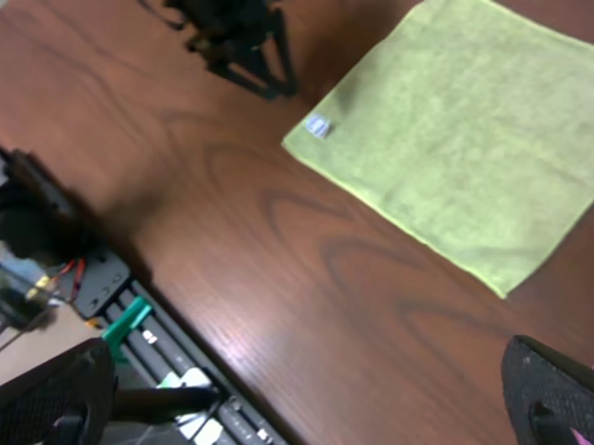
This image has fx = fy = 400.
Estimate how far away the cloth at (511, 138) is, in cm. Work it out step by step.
True size ≈ 30.4 cm
Edges: (389, 36), (589, 203)
Size in the image = √((589 − 389)² + (203 − 36)²) = 261 px
Distance from the camera = focal length × true size / size in the image = 400 × 30.4 / 261 = 46.6 cm
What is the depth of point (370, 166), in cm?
45.7
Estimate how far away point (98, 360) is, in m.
0.09
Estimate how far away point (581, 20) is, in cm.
46.5
